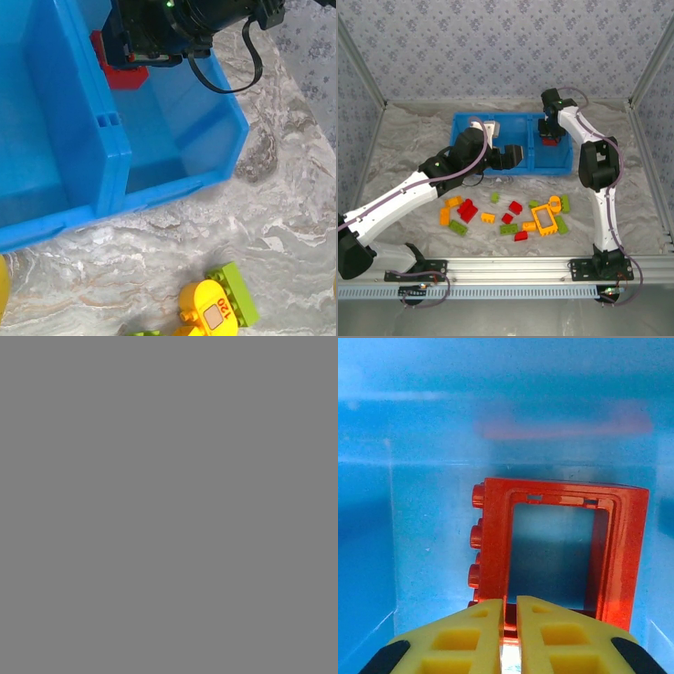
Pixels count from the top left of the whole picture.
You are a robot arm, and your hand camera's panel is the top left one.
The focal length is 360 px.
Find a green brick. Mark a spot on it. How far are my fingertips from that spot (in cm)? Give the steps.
Where the fingertips would meet: at (171, 274), depth ≈ 9.3 cm
Green brick: at (239, 292), depth ≈ 37.3 cm
Ahead = object depth − fingertip depth = 37.3 − 9.3 = 28.0 cm
Right of the fingertips ≈ 7.6 cm
Down from the fingertips ≈ 12.5 cm
Straight-line distance = √(ahead² + right² + down²) = √(28.0² + 7.6² + 12.5²) = 31.6 cm
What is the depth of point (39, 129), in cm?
37.2
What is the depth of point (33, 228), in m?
0.278
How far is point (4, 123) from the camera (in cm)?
35.8
